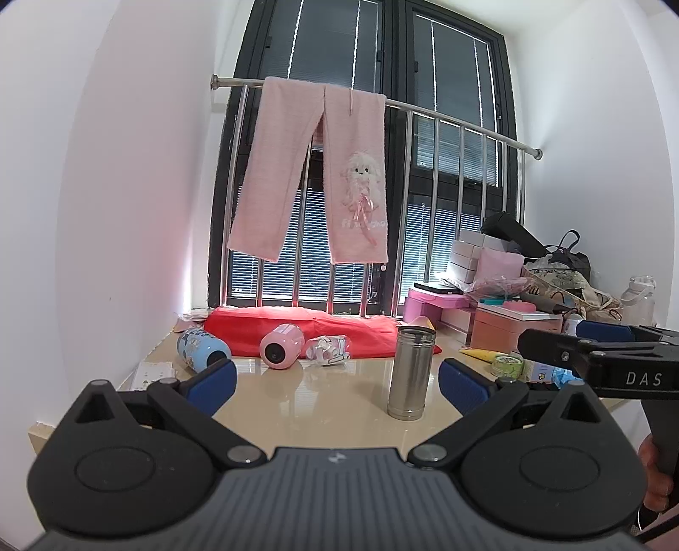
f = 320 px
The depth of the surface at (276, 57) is 1160 millimeters.
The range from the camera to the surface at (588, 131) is 1022 millimeters.
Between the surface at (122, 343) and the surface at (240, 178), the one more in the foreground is the surface at (122, 343).
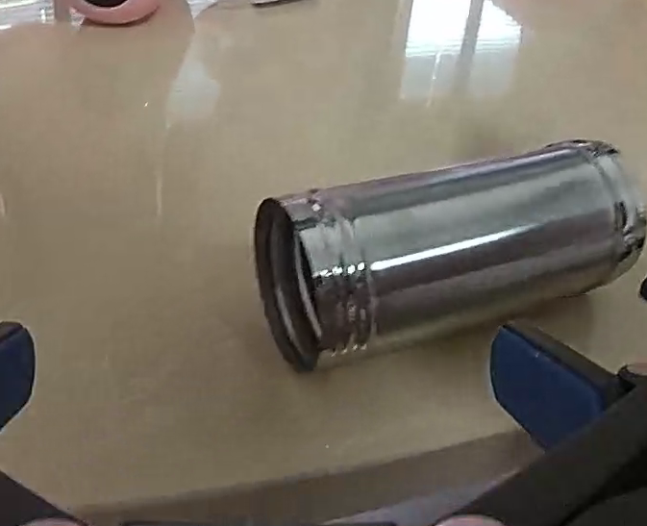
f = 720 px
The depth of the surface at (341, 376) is 267 millimeters.
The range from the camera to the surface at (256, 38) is 461 millimeters.
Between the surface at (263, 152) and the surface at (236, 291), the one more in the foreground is the surface at (236, 291).
